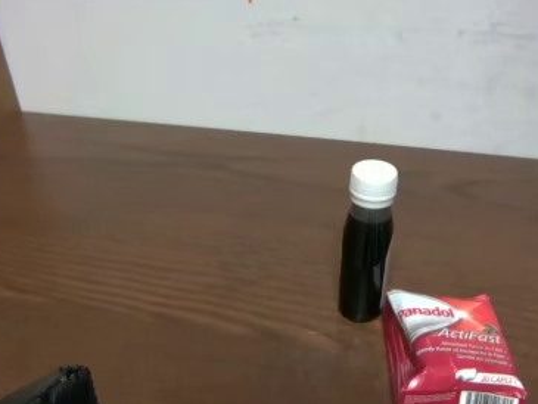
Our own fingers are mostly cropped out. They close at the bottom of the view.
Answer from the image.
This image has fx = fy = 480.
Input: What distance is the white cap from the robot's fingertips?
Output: 21.9 cm.
